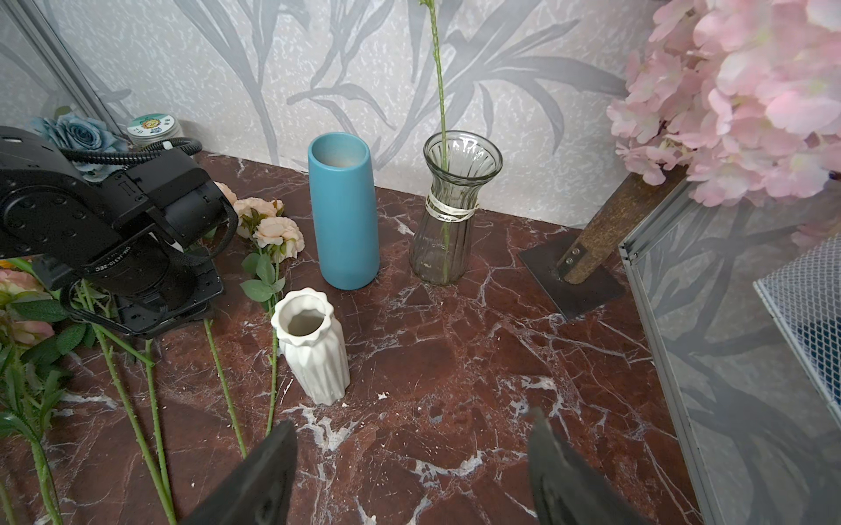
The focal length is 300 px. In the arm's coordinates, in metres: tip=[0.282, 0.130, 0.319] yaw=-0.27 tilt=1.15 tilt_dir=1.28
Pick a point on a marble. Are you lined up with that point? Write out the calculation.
Marble: at (468, 352)
Going straight down, the gripper lands at: (398, 498)
Offset right in the picture ≈ 0.101 m
Offset up in the picture ≈ 0.167 m
Picture right, in the arm's axes = (cos(yaw), sin(yaw)) = (cos(-0.27), sin(-0.27)) = (0.964, -0.267)
Picture up, in the arm's axes = (-sin(yaw), cos(yaw)) = (0.267, 0.964)
Move = offset right × picture right + offset up × picture up = 0.101 × (0.964, -0.267) + 0.167 × (0.267, 0.964) = (0.142, 0.134) m
New position = tip + move = (0.282, 0.130) + (0.142, 0.134) = (0.424, 0.264) m
Length of the move = √(0.142² + 0.134²) = 0.195 m
Lined up (within 0.02 m)? 0.195 ≥ 0.02, so no
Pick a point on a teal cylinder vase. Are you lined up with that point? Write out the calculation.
Teal cylinder vase: at (343, 195)
Going straight down, the gripper lands at: (398, 498)
Offset right in the picture ≈ -0.077 m
Offset up in the picture ≈ 0.258 m
Picture right, in the arm's axes = (cos(yaw), sin(yaw)) = (cos(-0.27), sin(-0.27)) = (0.964, -0.267)
Picture up, in the arm's axes = (-sin(yaw), cos(yaw)) = (0.267, 0.964)
Move = offset right × picture right + offset up × picture up = -0.077 × (0.964, -0.267) + 0.258 × (0.267, 0.964) = (-0.005, 0.269) m
New position = tip + move = (0.282, 0.130) + (-0.005, 0.269) = (0.277, 0.399) m
Length of the move = √((-0.005)² + 0.269²) = 0.269 m
Lined up (within 0.02 m)? 0.269 ≥ 0.02, so no
